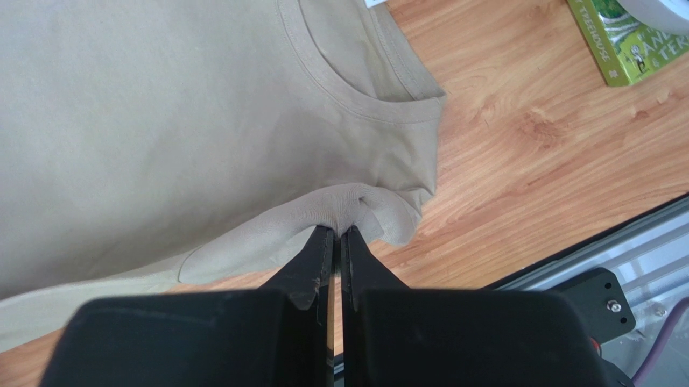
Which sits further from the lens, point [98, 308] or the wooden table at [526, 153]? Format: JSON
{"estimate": "wooden table at [526, 153]"}

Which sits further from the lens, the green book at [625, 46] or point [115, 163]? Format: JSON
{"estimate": "point [115, 163]"}

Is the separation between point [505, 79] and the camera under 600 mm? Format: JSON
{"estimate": true}

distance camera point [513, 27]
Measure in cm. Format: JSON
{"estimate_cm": 28.0}

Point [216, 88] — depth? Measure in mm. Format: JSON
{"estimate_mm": 289}

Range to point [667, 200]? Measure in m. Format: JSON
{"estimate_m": 0.308}

